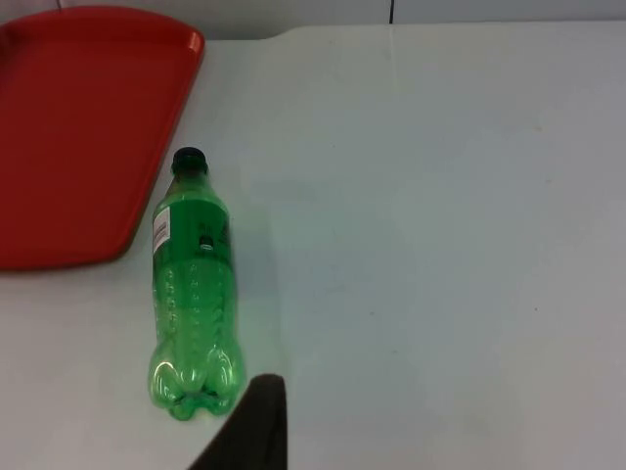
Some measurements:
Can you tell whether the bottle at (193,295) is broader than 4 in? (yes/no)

no

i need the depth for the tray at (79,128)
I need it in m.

0.601

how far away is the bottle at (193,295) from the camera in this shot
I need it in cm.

40.5

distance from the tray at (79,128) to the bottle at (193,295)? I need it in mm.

291

